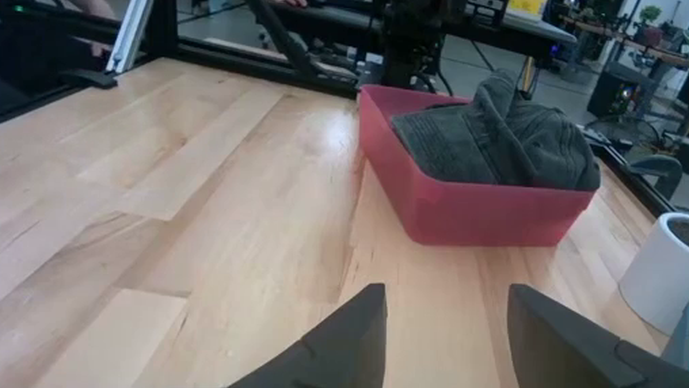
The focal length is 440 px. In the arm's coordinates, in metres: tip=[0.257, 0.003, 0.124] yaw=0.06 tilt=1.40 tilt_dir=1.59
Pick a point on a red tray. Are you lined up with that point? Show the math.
Red tray: pixel (484, 215)
Spot straight below the gripper: below the picture
Error right in the picture ≈ 0.083 m
Error up in the picture ≈ 0.257 m
Picture right, in the arm's axes = (cos(yaw), sin(yaw)) = (cos(0.06), sin(0.06)) = (0.998, 0.060)
Picture up, in the arm's axes = (-sin(yaw), cos(yaw)) = (-0.060, 0.998)
Move = error right × picture right + error up × picture up = 0.083 × (0.998, 0.060) + 0.257 × (-0.060, 0.998) = (0.067, 0.261) m
Target = tip + move = (0.257, 0.003) + (0.067, 0.261) = (0.324, 0.264) m
Length of the move = √(0.067² + 0.261²) = 0.269 m
Lined up (within 0.02 m)? 0.269 ≥ 0.02, so no
